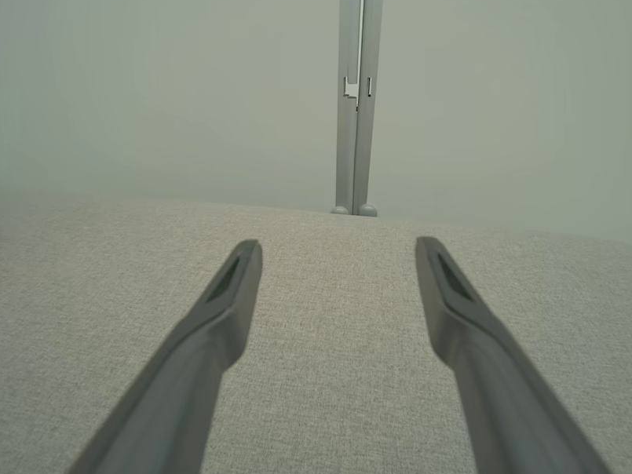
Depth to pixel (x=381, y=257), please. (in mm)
Its depth is about 388mm.
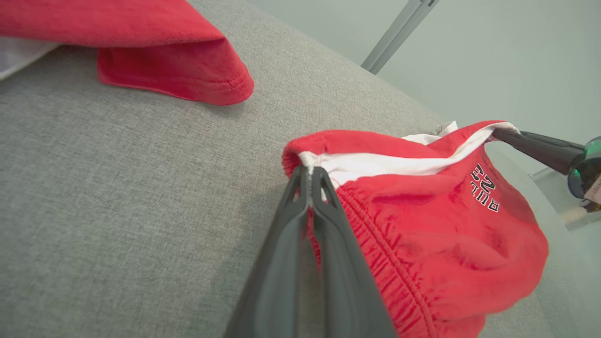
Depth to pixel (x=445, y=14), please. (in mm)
Its depth is about 554mm.
